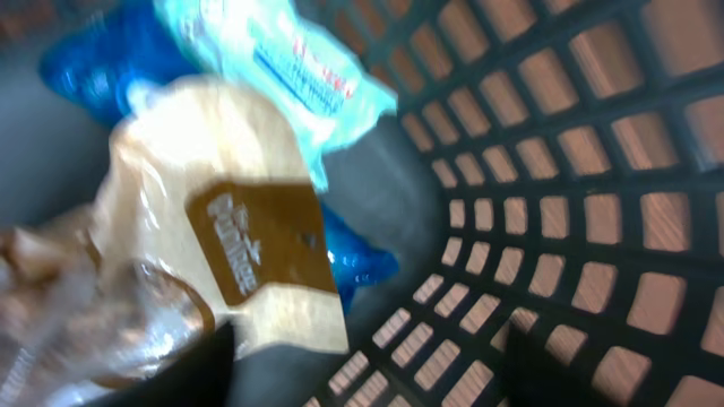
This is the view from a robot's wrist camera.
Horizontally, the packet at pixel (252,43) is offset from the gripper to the left.
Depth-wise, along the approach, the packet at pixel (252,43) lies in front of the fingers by thirteen centimetres.
